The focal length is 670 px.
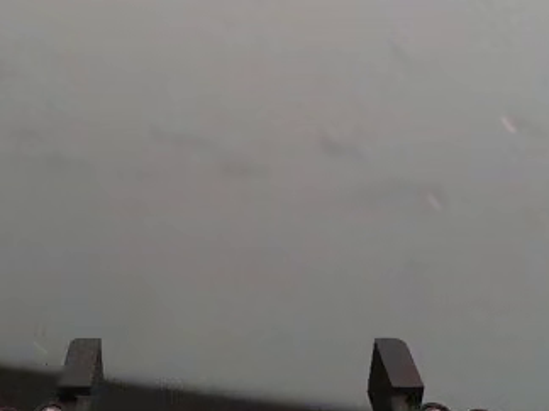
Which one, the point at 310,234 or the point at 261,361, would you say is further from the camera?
the point at 261,361

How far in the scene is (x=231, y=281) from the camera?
1.461 feet

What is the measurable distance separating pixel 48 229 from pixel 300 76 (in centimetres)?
19.9

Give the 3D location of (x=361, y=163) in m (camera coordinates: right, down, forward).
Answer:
(0.051, -0.026, 0.407)

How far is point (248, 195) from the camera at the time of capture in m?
0.421

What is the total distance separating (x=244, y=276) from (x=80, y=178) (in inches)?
4.93

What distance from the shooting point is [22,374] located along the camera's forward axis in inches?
18.25

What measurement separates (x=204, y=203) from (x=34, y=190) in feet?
0.377

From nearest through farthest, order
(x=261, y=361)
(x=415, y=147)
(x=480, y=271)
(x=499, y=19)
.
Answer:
(x=499, y=19) → (x=415, y=147) → (x=480, y=271) → (x=261, y=361)

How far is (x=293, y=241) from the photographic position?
0.430 meters

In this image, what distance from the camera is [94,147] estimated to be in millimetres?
418

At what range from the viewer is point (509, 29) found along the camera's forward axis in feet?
1.216

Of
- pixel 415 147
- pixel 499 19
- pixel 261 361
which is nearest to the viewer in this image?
pixel 499 19

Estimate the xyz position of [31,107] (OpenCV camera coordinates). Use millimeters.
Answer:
(-155, -63, 410)

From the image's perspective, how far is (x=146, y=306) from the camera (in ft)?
1.504

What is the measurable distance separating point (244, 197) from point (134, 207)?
0.073 meters

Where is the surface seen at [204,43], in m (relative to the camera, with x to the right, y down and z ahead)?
(-0.042, -0.096, 0.387)

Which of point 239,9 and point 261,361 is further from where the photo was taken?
point 261,361

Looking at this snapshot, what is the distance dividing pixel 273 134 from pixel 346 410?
0.636 ft

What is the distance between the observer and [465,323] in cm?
44.2

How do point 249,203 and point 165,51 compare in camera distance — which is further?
point 249,203

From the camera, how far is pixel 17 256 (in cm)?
45.3

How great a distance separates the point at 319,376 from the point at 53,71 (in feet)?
0.876
